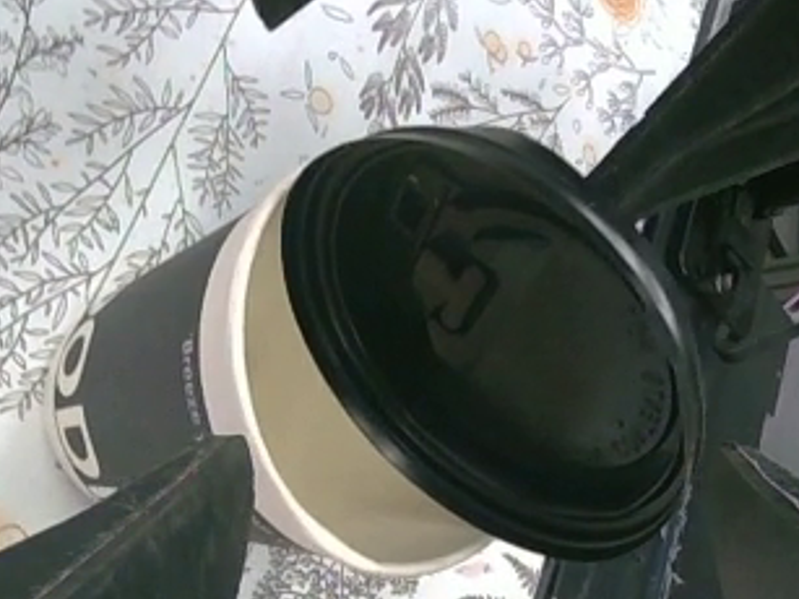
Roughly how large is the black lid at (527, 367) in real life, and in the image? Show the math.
Physical span ≈ 8.5 cm
Edge pixels: (336, 149), (662, 521)
Span in pixels = sqrt((662 - 336)^2 + (521 - 149)^2) = 495 px
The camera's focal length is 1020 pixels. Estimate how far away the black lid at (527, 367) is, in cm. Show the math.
Distance = focal length * physical span / span in pixels = 1020 * 8.5 / 495 = 17.5 cm
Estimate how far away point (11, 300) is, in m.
0.26
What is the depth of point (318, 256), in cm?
17.6
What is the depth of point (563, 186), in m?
0.17
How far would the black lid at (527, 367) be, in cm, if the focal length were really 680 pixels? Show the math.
Distance = focal length * physical span / span in pixels = 680 * 8.5 / 495 = 11.7 cm
